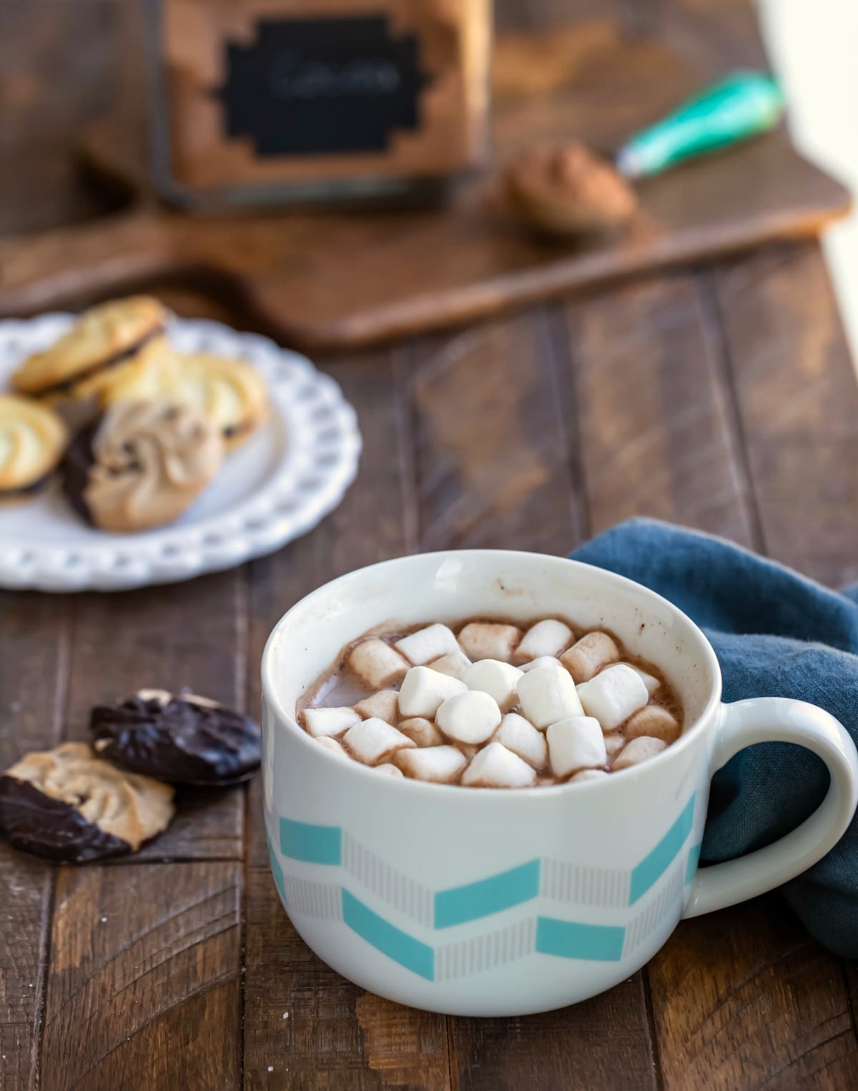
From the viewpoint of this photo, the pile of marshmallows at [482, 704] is 47 cm away.
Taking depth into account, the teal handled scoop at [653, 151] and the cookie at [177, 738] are 39 cm apart.
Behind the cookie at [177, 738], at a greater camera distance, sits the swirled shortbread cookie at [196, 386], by 14 cm.
